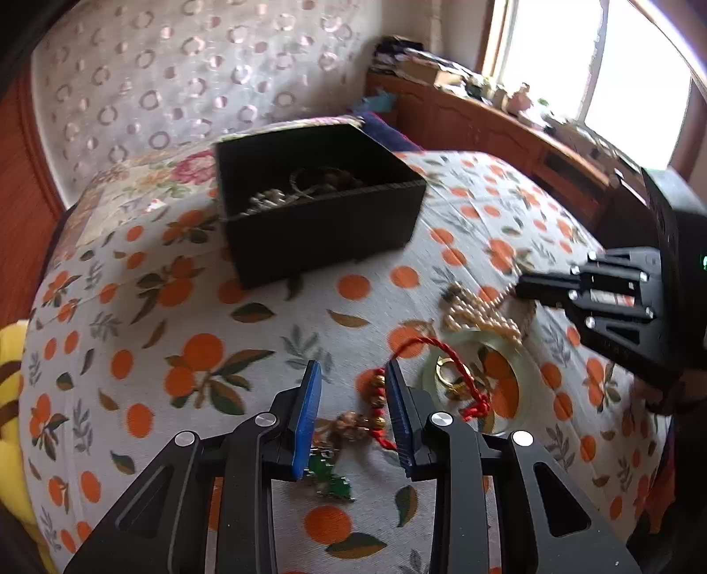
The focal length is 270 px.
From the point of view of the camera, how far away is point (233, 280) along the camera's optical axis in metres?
0.168

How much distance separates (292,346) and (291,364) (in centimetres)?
1.1

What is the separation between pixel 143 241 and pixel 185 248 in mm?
55

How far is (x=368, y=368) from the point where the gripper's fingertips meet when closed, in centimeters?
1.4

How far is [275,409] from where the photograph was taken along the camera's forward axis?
0.085 m

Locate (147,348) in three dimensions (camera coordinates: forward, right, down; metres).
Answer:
(0.131, -0.127, 0.029)

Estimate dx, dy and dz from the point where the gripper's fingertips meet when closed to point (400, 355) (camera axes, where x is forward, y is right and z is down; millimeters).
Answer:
(16, 26, -5)

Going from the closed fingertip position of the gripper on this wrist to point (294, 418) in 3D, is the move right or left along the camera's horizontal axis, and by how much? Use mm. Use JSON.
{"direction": "left", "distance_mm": 18}

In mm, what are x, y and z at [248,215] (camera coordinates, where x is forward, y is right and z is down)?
(121, -51, -41)

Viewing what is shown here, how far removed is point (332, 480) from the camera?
104 millimetres

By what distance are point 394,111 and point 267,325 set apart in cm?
193.1

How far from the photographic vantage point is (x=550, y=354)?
15.4cm

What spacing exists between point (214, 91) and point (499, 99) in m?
1.800

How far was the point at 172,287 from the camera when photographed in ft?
0.524

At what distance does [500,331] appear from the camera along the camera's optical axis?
0.154m

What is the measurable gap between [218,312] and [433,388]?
0.435ft

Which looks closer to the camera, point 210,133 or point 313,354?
point 313,354

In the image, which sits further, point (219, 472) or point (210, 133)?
point (210, 133)

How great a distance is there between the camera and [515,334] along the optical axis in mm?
151

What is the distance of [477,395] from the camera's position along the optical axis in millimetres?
128

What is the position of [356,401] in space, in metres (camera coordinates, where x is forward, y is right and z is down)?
(0.130, 0.002, 0.050)

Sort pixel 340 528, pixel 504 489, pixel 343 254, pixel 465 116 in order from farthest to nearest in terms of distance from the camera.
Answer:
1. pixel 465 116
2. pixel 343 254
3. pixel 340 528
4. pixel 504 489

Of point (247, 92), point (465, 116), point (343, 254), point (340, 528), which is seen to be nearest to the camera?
point (340, 528)

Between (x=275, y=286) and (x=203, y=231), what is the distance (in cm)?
9.2

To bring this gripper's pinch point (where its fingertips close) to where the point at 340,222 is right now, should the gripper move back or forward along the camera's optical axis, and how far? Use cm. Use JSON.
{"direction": "forward", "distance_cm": 2.1}

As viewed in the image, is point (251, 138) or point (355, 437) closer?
point (355, 437)

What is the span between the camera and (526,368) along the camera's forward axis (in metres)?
0.146
